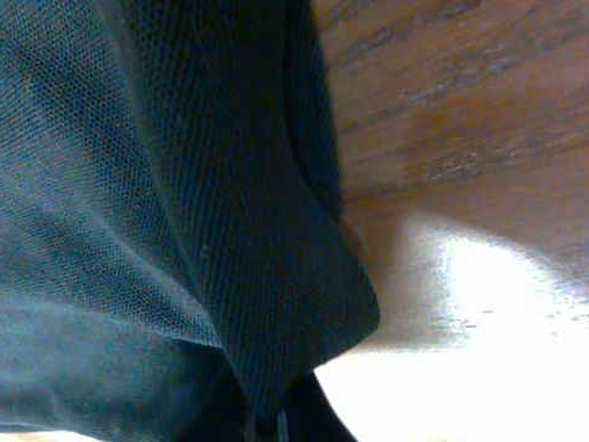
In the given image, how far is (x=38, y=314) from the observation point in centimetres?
11.8

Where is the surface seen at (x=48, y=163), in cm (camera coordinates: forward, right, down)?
(8.6, -5.6, -1.3)

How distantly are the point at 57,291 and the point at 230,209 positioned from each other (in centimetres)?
6.8

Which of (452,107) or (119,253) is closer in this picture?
(452,107)

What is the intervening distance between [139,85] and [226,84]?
0.047 feet

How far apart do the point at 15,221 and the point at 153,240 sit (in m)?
0.046

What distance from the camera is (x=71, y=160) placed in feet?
0.271

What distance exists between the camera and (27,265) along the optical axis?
0.347 feet

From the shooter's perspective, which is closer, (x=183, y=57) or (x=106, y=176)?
(x=183, y=57)

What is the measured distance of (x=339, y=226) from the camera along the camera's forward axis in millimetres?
76

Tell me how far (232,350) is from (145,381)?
0.064 m

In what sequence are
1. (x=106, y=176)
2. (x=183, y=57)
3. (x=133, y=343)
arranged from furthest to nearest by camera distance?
(x=133, y=343) > (x=106, y=176) > (x=183, y=57)

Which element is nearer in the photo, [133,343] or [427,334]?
[427,334]

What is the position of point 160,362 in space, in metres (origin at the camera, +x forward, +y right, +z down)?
(0.114, -0.039, 0.041)

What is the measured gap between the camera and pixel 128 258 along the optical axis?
93mm

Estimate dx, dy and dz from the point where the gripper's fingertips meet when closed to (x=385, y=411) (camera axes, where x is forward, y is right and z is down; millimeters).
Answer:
(4, 29, 12)

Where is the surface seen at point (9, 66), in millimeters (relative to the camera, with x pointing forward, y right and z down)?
(77, -58, -32)

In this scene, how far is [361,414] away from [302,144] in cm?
7.2

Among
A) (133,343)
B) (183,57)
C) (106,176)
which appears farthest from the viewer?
(133,343)

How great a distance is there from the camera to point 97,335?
11.6cm

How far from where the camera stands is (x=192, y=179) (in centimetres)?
6.6

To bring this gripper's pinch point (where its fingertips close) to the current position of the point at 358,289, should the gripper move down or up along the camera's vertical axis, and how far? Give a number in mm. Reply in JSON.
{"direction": "up", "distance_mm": 21}

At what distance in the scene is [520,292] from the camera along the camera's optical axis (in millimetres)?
73

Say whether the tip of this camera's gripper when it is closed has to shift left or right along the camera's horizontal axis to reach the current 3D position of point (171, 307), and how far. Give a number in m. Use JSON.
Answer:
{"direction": "left", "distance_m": 0.023}

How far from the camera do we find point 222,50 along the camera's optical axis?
60mm

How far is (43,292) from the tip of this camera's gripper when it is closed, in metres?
0.066
